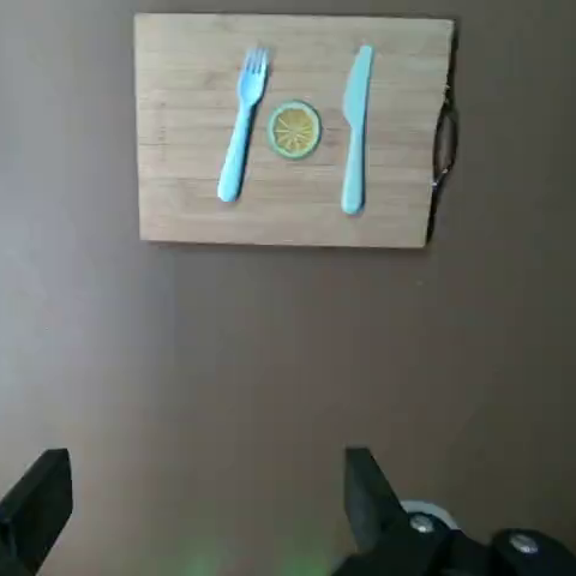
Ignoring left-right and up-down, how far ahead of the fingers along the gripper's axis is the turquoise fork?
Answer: Along where the gripper points, the separation between its tips and the turquoise fork is 0.372 m.
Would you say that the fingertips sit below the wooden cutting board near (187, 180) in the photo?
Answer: Yes.
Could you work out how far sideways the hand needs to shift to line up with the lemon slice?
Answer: Measured sideways from the fingers, the position of the lemon slice is 0.073 m right.
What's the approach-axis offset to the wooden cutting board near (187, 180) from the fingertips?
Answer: For the fingertips to be even with the wooden cutting board, the arm must advance 0.386 m.
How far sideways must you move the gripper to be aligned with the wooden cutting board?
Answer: With respect to the gripper tips, the lateral displacement of the wooden cutting board is 0.048 m left.
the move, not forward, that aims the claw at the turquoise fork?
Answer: Lining up the fingers on the turquoise fork means moving them 0.011 m right and 0.191 m up.
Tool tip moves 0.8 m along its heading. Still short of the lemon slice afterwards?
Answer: No
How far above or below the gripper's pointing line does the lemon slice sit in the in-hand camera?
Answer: Aligning the fingers with the lemon slice, as seen in the wrist camera, takes a vertical move of 0.187 m up.
